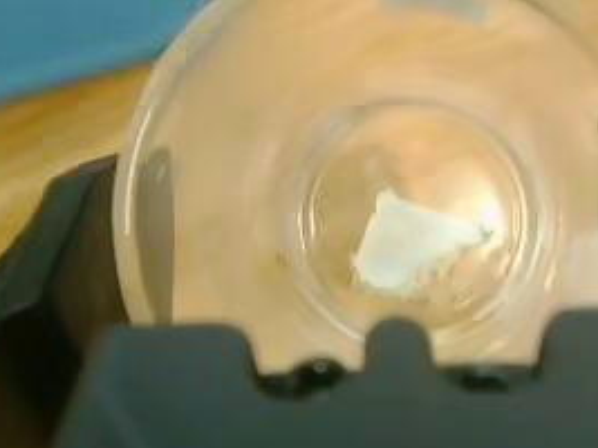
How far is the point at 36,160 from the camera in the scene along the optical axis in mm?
212

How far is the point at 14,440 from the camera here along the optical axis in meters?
0.09

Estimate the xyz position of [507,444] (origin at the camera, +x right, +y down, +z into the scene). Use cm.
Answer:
(1.5, 1.6, 4.8)

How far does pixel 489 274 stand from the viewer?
112 millimetres

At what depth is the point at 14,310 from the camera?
8.6 centimetres

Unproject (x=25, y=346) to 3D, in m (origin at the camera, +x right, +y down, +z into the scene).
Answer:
(-0.033, 0.015, 0.088)

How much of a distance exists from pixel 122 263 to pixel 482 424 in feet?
0.23

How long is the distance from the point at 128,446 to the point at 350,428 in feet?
0.05

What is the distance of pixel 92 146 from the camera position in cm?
21.1

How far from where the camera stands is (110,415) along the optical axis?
0.179 feet

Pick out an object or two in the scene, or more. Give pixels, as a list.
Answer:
- cup (399, 175)

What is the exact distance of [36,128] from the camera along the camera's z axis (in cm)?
21.2

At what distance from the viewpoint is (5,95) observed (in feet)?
0.68
